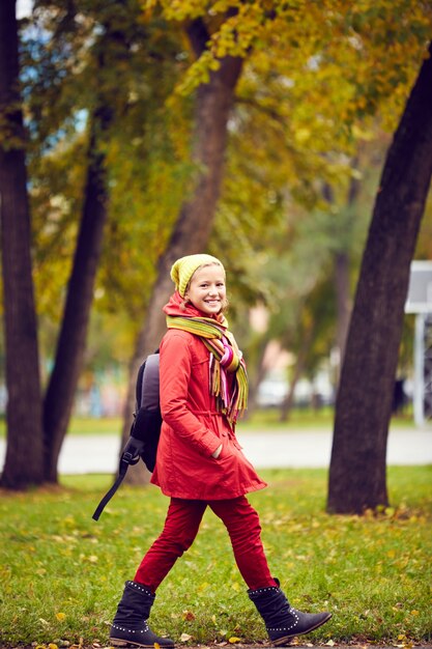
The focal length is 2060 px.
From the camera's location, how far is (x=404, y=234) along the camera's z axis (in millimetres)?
19047

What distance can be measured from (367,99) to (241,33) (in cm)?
148

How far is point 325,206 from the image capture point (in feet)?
120

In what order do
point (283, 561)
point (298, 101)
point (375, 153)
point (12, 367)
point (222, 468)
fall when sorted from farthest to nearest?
point (375, 153) → point (298, 101) → point (12, 367) → point (283, 561) → point (222, 468)

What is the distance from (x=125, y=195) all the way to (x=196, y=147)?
1621 millimetres

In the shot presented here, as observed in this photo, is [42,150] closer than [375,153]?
Yes

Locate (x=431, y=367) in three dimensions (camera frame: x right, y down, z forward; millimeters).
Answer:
(7316, 1460, 69937)

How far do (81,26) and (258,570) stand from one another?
19172mm

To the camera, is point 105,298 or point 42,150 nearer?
point 42,150

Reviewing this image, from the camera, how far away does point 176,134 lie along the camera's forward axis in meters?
31.7

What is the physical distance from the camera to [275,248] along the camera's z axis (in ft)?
228

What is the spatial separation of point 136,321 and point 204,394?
29.4 m

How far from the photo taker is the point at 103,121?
96.7 feet

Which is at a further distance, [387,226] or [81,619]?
[387,226]

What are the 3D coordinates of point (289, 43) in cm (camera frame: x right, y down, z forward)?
(80, -307, 2252)

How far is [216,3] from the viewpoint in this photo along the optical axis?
68.2ft

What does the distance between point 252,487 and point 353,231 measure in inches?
2154

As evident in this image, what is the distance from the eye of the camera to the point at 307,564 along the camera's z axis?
14125mm

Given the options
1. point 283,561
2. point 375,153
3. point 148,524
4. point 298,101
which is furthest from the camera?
point 375,153

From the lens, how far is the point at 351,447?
19.2 metres

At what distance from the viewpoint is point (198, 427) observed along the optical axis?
9859mm

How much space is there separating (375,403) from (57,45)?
11.0m

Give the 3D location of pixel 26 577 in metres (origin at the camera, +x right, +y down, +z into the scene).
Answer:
(-1.22, 1.63, 13.22)
